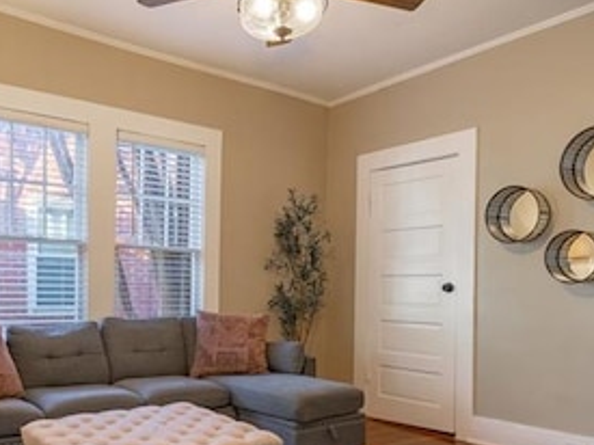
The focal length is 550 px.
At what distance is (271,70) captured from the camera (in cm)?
478

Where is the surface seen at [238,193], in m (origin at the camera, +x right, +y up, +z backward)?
(-0.52, 0.21, -4.80)

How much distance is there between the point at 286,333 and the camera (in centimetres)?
490

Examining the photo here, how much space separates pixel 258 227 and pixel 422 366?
5.91 ft

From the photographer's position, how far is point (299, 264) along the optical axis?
503 cm

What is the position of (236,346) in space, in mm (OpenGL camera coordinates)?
(-445, -906, -3869)

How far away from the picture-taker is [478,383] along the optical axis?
402cm

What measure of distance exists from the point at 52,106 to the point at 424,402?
138 inches

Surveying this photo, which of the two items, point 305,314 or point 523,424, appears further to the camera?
point 305,314

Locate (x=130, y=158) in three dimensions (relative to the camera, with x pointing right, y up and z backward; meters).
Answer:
(-1.27, 0.45, -4.23)

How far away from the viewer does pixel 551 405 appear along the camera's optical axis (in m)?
3.65

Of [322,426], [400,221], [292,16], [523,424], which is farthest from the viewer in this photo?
[400,221]

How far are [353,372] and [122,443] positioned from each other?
10.3ft

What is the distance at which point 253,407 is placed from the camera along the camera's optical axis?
3.33 meters

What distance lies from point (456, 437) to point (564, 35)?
2.82 m

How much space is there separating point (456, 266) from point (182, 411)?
2516 millimetres

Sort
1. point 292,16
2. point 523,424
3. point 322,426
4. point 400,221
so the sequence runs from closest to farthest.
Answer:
point 292,16 → point 322,426 → point 523,424 → point 400,221

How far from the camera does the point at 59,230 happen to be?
12.5 ft

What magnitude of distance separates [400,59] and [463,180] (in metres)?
1.05

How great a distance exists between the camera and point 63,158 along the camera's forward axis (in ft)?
12.8

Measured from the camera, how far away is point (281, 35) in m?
2.59

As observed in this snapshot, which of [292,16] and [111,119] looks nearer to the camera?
[292,16]

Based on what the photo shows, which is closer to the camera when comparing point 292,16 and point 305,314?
point 292,16
